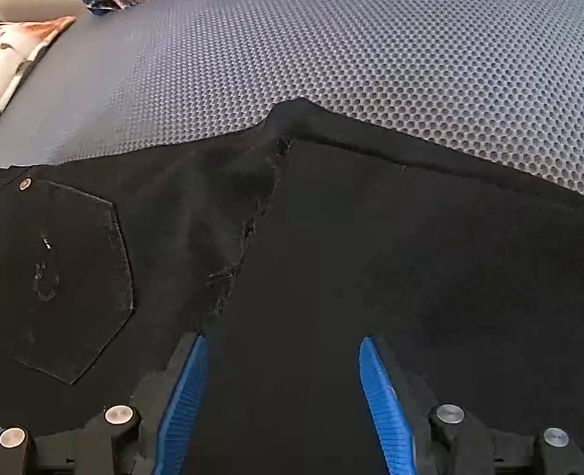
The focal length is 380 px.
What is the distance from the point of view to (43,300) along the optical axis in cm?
20.3

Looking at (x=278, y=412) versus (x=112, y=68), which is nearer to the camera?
(x=278, y=412)

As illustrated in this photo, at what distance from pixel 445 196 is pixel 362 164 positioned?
0.135 ft

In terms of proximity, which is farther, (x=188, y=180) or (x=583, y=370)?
(x=188, y=180)

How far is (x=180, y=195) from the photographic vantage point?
0.195 m

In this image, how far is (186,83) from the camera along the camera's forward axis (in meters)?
0.282

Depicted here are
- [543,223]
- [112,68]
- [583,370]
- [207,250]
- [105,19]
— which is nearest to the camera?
[583,370]

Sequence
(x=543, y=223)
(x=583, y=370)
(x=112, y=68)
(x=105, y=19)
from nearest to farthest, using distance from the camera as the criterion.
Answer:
(x=583, y=370)
(x=543, y=223)
(x=112, y=68)
(x=105, y=19)

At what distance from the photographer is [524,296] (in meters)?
0.128

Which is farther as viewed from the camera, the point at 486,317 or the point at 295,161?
the point at 295,161

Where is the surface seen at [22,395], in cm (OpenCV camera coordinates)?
(-17.8, 10.4, 18.9)

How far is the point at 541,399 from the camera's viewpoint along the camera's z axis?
11.0cm

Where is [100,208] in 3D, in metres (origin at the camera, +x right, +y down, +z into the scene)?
(-0.113, -0.017, 0.205)

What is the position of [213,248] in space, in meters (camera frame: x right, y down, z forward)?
(-0.038, 0.005, 0.180)

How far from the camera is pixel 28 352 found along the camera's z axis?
0.197 m

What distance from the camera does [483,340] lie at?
127 mm

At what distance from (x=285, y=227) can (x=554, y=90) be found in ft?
0.580

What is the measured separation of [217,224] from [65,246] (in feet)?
0.352

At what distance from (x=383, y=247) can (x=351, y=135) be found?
0.058 metres

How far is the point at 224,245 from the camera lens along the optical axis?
0.179m

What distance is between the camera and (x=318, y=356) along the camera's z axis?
5.76 inches

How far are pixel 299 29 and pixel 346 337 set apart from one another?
9.20 inches

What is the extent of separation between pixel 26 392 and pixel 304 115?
0.243 meters
